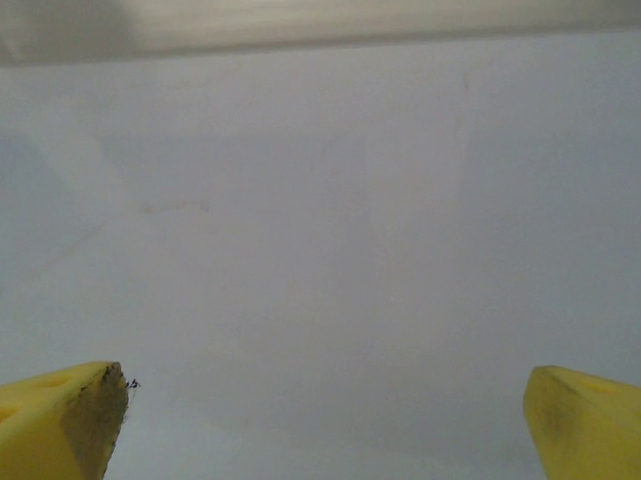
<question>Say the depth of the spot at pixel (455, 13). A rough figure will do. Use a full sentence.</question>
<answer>The spot at pixel (455, 13) sits 0.37 m from the camera.</answer>
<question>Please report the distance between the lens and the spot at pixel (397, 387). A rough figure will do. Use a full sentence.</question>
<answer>In this image, the depth of the spot at pixel (397, 387) is roughly 0.16 m.</answer>
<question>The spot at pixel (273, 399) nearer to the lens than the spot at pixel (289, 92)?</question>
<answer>Yes</answer>
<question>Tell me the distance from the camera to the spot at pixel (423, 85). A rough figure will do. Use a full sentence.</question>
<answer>Relative to the camera, the spot at pixel (423, 85) sits at a depth of 0.32 m.</answer>
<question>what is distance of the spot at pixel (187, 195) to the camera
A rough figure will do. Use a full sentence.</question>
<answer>The estimated depth of the spot at pixel (187, 195) from the camera is 0.27 m.</answer>
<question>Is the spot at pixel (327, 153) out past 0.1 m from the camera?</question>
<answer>Yes</answer>
